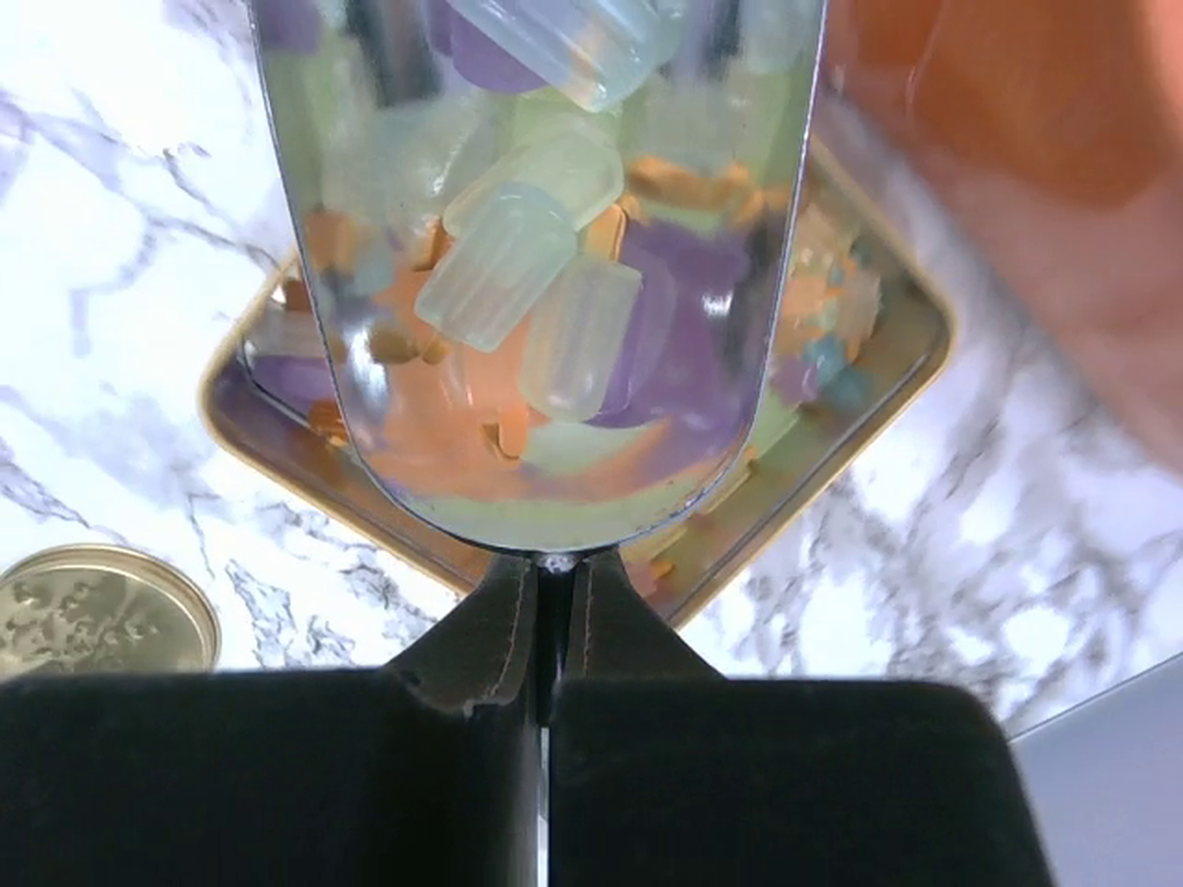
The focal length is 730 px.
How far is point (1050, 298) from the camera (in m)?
0.247
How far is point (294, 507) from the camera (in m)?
0.285
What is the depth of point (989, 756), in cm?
3.2
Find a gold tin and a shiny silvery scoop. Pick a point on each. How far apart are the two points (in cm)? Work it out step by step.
Gold tin: pixel (695, 555), depth: about 28.9 cm
Shiny silvery scoop: pixel (544, 220), depth: about 9.2 cm
Offset in the image plane: about 8.5 cm
Depth offset = 28.9 - 9.2 = 19.7 cm
Total distance = sqrt(offset in the image plane^2 + depth offset^2) = sqrt(8.5^2 + 19.7^2) = 21.5 cm
